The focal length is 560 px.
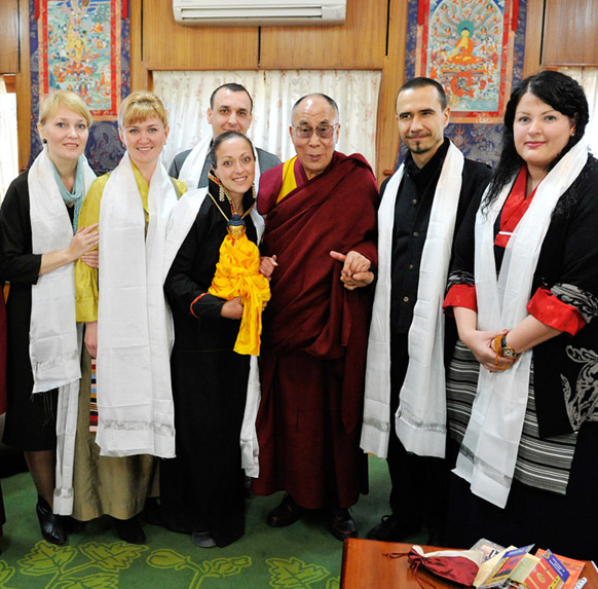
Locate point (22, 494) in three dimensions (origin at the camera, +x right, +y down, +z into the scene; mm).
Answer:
(-1229, 890, 2507)

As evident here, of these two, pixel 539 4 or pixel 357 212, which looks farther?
pixel 539 4

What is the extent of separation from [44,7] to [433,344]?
3995 millimetres

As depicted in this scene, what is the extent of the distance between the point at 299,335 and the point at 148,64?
2976 millimetres

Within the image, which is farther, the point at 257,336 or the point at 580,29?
the point at 580,29

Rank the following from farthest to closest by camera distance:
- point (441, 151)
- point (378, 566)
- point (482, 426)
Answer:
point (441, 151) > point (482, 426) > point (378, 566)

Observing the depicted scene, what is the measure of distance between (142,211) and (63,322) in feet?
1.61

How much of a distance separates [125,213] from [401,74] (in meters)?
2.64

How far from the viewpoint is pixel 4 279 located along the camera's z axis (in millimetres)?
2020

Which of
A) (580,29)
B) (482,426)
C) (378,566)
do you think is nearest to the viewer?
(378,566)

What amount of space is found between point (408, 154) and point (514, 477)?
116 cm

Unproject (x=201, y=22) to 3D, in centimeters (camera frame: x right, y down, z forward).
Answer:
(-68, -190, 396)

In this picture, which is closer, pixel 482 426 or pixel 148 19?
pixel 482 426

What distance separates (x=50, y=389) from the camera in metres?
2.03

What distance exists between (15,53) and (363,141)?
2719 mm

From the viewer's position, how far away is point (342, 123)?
158 inches

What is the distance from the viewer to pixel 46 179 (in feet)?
6.64

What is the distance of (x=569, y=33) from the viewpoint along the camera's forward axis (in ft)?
12.4

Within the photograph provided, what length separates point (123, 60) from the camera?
4132 mm

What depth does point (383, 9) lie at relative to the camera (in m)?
3.86

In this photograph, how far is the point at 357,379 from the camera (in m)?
2.09

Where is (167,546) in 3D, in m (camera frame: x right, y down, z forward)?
(-0.49, 0.95, 2.12)

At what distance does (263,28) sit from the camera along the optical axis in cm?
398
